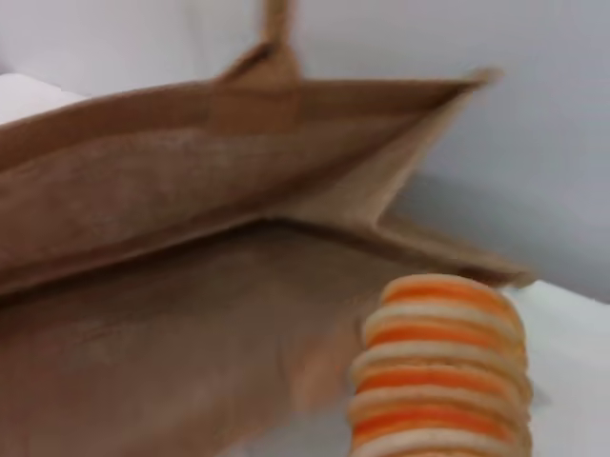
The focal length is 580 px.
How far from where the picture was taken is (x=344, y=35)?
418 mm

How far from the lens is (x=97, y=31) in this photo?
58.1 cm

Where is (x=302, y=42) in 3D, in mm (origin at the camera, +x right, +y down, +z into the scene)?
(-7, -144, 444)

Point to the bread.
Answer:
[443, 372]

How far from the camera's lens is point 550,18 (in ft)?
1.103

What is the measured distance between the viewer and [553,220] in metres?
0.407

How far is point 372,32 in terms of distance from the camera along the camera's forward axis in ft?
1.324

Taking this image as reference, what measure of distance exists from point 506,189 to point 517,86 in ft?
0.259

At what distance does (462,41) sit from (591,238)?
15.9 cm

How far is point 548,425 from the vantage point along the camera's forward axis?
0.314 meters

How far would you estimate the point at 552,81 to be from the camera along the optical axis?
35.6 centimetres

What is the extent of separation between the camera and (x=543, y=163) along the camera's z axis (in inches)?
15.30

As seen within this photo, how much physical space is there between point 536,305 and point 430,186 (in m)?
0.127

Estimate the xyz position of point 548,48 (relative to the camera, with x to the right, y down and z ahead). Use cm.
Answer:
(14.1, -10.8, 34.6)

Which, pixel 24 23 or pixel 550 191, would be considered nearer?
pixel 550 191

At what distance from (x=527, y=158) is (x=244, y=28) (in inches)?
9.42

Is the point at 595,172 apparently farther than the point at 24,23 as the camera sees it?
No

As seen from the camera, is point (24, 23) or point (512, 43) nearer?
point (512, 43)
